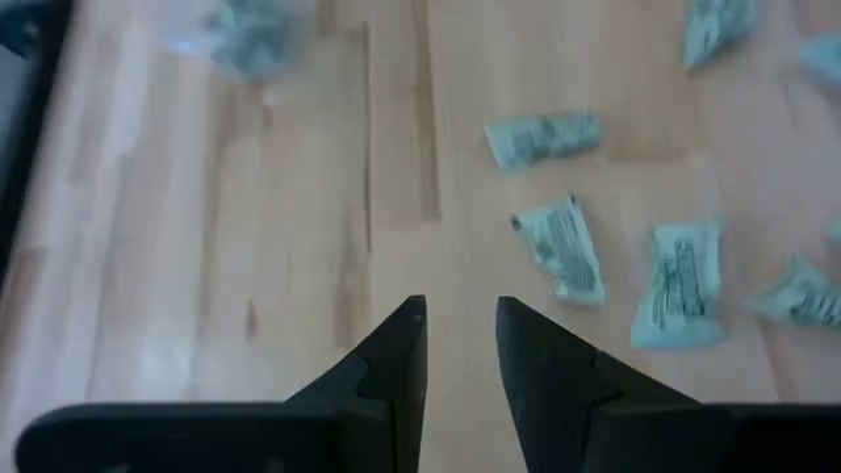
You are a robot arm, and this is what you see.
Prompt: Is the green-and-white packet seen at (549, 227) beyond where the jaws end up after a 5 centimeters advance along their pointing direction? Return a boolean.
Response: True

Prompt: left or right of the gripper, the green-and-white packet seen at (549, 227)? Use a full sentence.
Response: The lateral correction needed for the green-and-white packet seen at (549, 227) is to the right.

